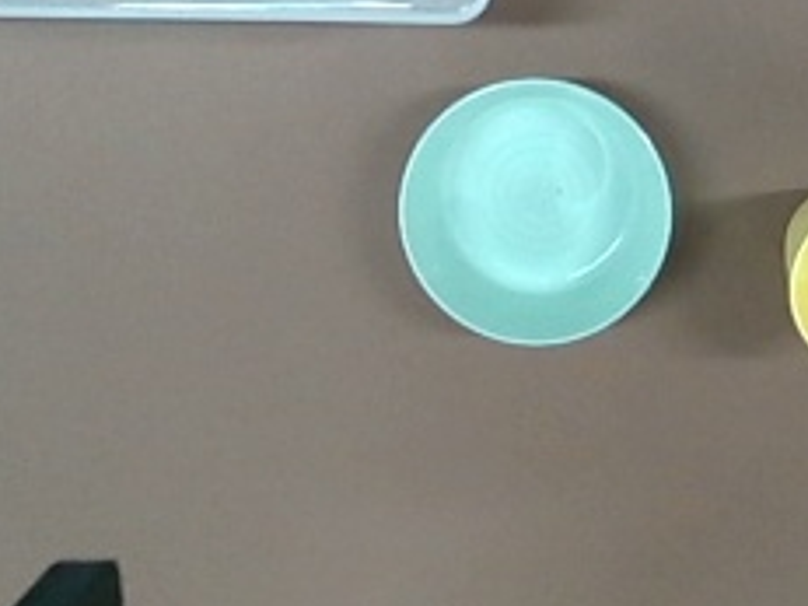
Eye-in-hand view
1. Suppose a camera move to centre the mint-green bowl located at (x=536, y=194) is too small. Which side of centre will the mint-green bowl located at (x=536, y=194) still be on, right or left?
right
2. If the photo were rotated a quarter turn clockwise, would the mint-green bowl located at (x=536, y=194) end up nearer the top or bottom?
bottom
